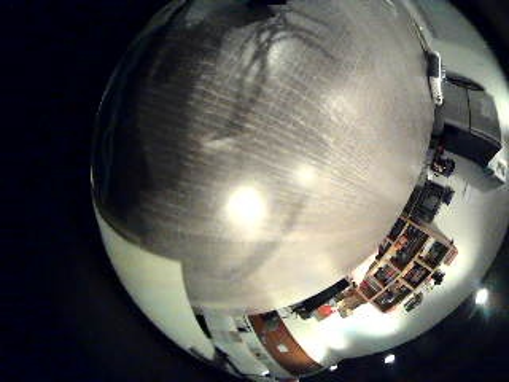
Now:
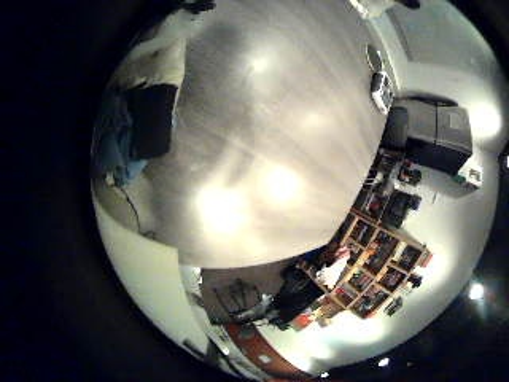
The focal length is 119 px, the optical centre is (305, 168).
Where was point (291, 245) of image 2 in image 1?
[334, 280]
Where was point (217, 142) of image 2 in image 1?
[203, 246]
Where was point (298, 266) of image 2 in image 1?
hidden
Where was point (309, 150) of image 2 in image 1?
[381, 187]
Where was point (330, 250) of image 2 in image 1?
hidden
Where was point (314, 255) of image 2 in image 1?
hidden
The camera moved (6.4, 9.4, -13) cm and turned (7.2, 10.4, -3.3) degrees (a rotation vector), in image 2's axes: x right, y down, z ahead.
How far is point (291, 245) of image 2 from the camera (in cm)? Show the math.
Match in image 1: (334, 280)
Lens distortion: too large to triangulate
Depth ≈ 34.5 cm
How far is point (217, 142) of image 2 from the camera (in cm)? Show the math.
Match in image 1: (203, 246)
Lens distortion: too large to triangulate
Depth ≈ 16.3 cm
